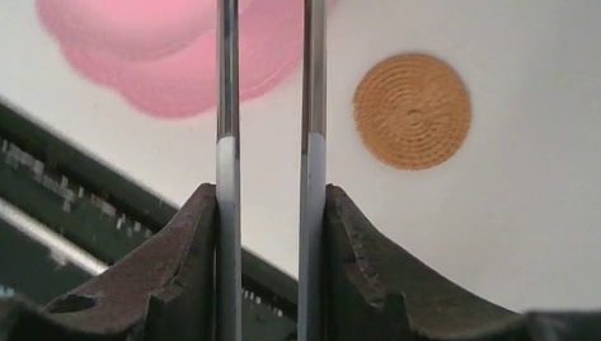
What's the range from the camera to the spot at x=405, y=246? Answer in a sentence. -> I'd estimate 48.2 centimetres.
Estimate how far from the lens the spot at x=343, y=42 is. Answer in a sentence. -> I'd say 47.8 centimetres.
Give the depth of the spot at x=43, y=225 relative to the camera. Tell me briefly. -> Approximately 50.1 centimetres.
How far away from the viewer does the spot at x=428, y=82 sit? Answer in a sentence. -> The spot at x=428, y=82 sits about 47.1 centimetres away.
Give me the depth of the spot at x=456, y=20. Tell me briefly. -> Around 47.1 centimetres.
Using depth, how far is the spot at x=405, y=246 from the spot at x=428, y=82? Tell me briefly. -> About 14.2 centimetres, straight-line.
